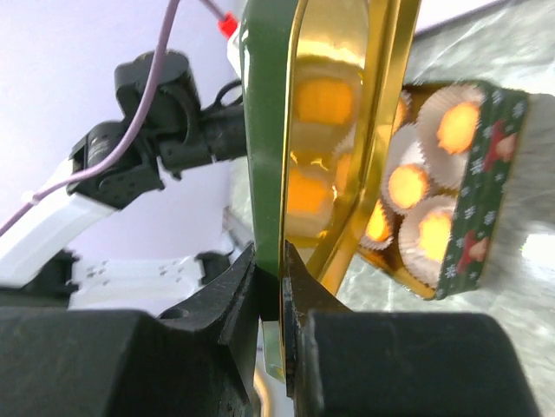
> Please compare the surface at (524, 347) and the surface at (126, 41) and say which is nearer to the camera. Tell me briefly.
I'd say the surface at (524, 347).
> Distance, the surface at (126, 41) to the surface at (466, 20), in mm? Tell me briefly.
Estimated: 679 mm.
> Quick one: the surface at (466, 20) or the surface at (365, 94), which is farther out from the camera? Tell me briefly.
The surface at (466, 20).
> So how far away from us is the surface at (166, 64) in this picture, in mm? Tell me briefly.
Its depth is about 296 mm.
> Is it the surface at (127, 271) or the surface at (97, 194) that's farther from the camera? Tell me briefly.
Looks like the surface at (127, 271).
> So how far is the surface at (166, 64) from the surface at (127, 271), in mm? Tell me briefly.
Best guess: 351 mm.
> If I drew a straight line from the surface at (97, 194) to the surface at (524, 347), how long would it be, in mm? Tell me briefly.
About 402 mm.
